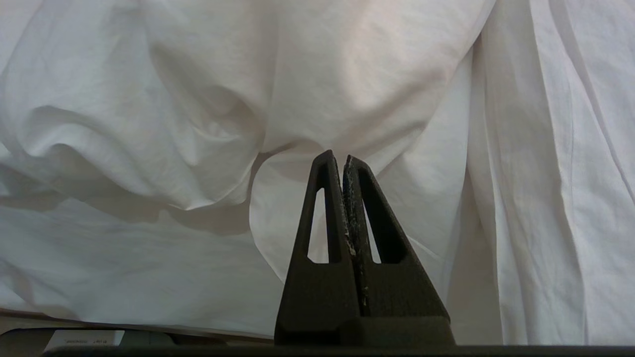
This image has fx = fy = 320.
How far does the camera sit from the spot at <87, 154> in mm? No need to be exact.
168 millimetres.

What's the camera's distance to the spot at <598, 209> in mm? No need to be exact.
131 millimetres.

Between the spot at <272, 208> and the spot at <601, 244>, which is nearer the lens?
The spot at <601, 244>.

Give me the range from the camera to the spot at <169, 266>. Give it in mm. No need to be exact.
302 millimetres.

